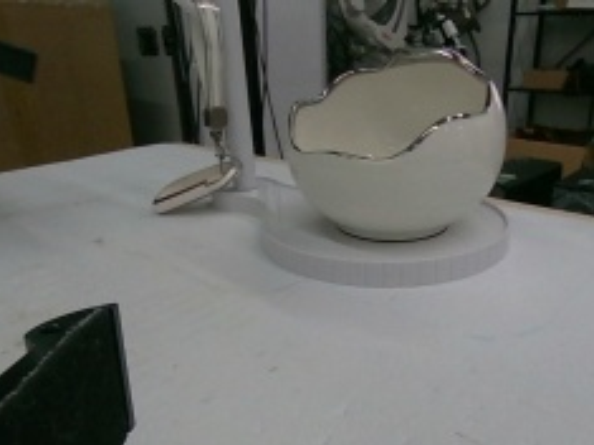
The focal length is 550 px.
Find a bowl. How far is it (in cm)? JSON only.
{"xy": [385, 170], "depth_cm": 29.1}
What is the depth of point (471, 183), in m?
0.310
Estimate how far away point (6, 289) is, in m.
0.324
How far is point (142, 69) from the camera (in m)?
2.027
